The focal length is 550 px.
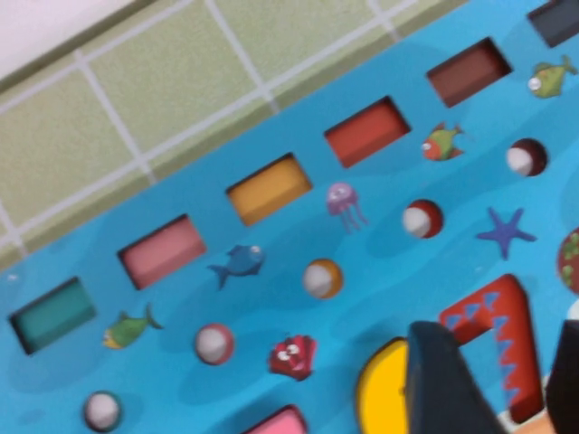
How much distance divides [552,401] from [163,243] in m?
0.115

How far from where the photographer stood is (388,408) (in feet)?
0.525

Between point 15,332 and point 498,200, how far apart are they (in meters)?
0.154

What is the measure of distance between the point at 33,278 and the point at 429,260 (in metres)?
0.121

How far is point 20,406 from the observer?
0.544 ft

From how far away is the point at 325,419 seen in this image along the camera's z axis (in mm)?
163

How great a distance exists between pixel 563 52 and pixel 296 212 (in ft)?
0.327

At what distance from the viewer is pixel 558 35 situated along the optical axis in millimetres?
179

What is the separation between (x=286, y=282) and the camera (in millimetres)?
168

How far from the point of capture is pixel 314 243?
0.169m

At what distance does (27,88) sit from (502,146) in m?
0.161

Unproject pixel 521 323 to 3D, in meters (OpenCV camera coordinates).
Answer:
(0.068, 0.030, 0.165)

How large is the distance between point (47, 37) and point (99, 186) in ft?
0.193

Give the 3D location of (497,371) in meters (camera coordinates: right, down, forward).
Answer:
(0.060, 0.044, 0.163)

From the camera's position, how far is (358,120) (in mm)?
179

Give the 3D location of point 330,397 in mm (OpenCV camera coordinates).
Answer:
(11, 52, 163)

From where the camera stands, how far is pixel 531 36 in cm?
17.8

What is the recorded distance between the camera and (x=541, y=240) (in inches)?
6.56
